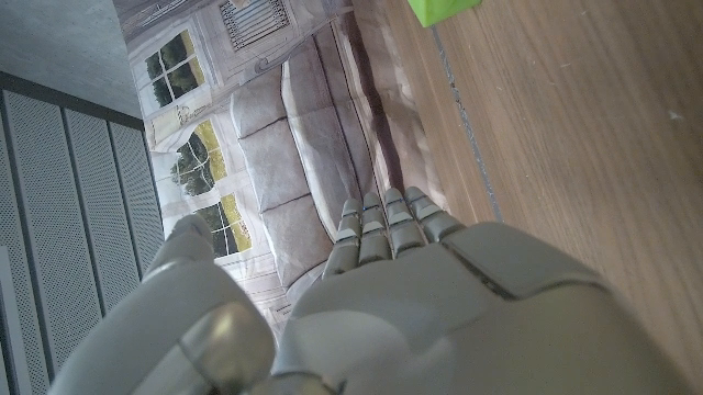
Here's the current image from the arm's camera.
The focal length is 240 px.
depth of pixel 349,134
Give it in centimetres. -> Approx. 60.8cm.
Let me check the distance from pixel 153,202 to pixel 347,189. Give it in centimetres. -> Approx. 147.0cm.
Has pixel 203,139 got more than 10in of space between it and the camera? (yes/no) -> Yes.
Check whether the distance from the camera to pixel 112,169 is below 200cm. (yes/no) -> Yes.
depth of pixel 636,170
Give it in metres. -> Approx. 0.134m.
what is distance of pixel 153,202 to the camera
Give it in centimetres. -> Approx. 148.9cm.
